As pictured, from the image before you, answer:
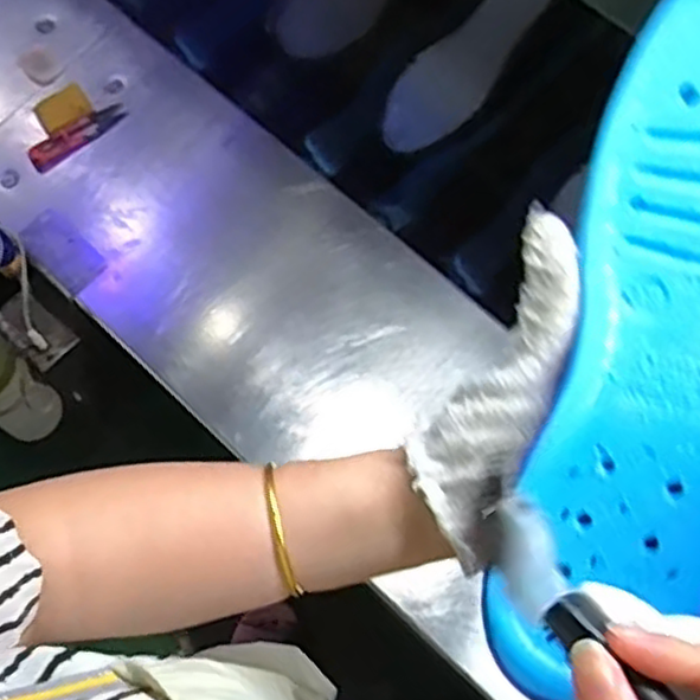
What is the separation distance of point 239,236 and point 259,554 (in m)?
0.481

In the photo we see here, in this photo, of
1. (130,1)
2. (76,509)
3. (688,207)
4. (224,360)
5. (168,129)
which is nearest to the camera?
(688,207)

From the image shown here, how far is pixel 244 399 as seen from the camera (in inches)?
27.87

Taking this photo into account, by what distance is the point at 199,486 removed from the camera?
1.147ft

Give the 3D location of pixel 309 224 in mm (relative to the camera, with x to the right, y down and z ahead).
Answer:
(-38, -110, 775)

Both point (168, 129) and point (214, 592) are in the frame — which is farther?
point (168, 129)

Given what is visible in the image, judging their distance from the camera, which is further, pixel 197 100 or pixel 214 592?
pixel 197 100

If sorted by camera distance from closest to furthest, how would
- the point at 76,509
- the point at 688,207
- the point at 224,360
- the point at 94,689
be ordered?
the point at 94,689 < the point at 688,207 < the point at 76,509 < the point at 224,360

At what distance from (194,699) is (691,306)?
0.216 m

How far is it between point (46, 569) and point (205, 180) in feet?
1.766

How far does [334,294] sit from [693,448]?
0.478 metres

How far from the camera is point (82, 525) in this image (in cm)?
33.6

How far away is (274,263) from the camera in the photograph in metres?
0.764

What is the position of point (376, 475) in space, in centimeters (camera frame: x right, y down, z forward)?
(1.1, 5.3, 34.4)

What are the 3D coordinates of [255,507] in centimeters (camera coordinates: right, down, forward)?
(-4.0, 6.7, 34.3)

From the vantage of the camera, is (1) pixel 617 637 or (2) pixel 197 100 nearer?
(1) pixel 617 637

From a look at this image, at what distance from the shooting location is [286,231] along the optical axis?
776 millimetres

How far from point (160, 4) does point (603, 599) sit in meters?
0.881

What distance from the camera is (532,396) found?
1.025ft

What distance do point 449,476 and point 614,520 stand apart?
0.209 feet

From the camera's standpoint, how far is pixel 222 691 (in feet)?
0.875

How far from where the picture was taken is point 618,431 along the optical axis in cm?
30.3

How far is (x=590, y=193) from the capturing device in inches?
12.43
